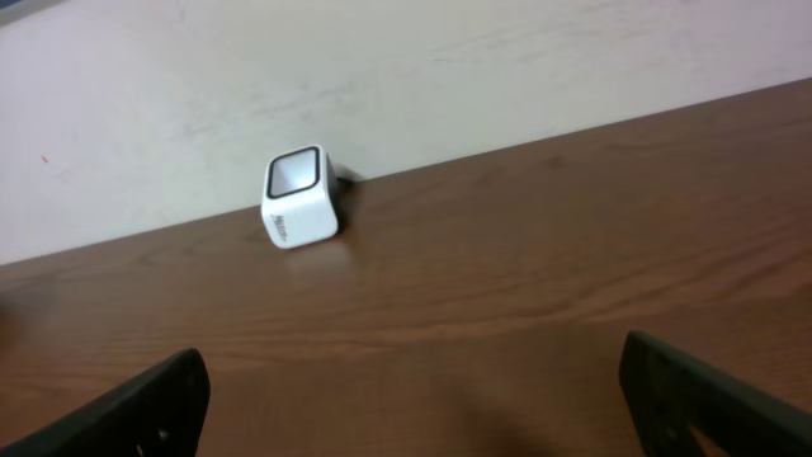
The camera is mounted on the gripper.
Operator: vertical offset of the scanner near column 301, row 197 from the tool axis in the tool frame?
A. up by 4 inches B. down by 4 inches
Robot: B. down by 4 inches
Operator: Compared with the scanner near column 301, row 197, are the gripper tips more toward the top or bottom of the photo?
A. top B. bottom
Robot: B. bottom
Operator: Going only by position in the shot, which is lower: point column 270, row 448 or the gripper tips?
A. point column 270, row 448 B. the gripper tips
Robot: A. point column 270, row 448
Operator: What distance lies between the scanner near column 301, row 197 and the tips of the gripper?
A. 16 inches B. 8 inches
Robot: A. 16 inches
